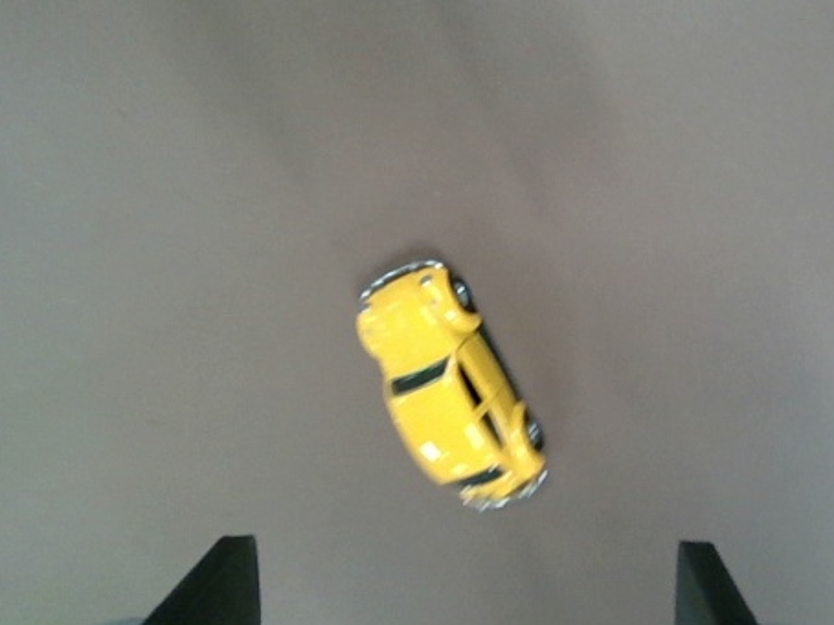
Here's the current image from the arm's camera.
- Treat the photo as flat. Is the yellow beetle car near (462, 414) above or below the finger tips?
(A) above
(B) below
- A
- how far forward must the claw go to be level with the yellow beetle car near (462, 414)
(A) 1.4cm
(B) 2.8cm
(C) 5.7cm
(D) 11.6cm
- D
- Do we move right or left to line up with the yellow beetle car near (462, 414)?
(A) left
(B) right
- A
